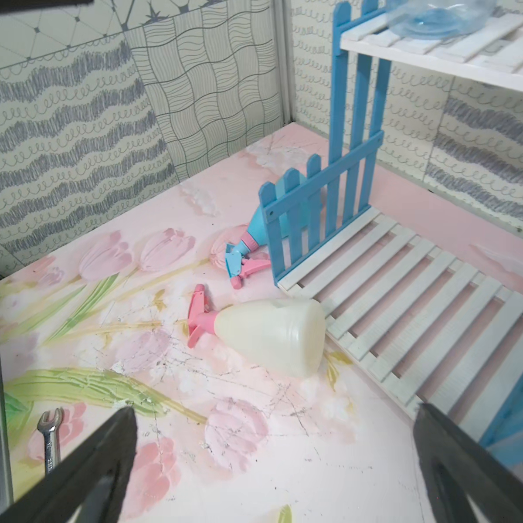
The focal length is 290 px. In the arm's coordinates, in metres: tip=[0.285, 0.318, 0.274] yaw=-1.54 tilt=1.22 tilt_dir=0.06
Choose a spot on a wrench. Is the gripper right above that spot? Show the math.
Wrench: pixel (50, 422)
Where the gripper would land: (295, 508)
Gap right in the image ~ -0.290 m
Gap up in the image ~ 0.075 m
Image right, in the arm's axes = (cos(yaw), sin(yaw)) = (cos(-1.54), sin(-1.54)) = (0.031, -1.000)
Image up, in the arm's axes = (-sin(yaw), cos(yaw)) = (1.000, 0.031)
Move = gap right * image right + gap up * image up = -0.290 * (0.031, -1.000) + 0.075 * (1.000, 0.031) = (0.066, 0.292) m
New position = tip + move = (0.285, 0.318) + (0.066, 0.292) = (0.351, 0.610) m
Length of the move = sqrt(0.066**2 + 0.292**2) = 0.299 m
Lined up (within 0.02 m)? 0.299 >= 0.02, so no
